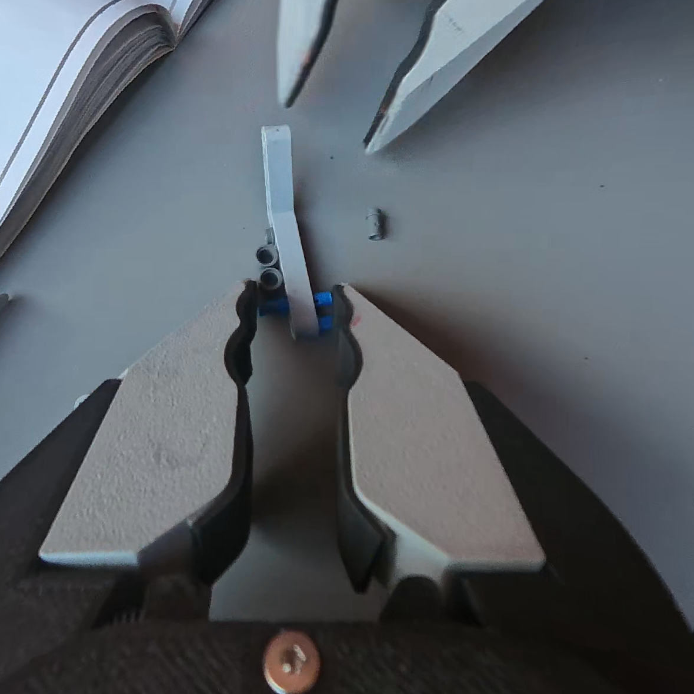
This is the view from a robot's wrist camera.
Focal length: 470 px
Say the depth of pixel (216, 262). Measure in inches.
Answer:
approx. 6.0 in
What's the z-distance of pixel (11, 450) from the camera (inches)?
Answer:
approx. 5.1 in
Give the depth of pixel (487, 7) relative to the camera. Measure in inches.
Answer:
approx. 5.1 in
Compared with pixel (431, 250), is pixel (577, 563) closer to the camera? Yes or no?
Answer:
yes
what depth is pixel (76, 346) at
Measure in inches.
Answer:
approx. 5.4 in
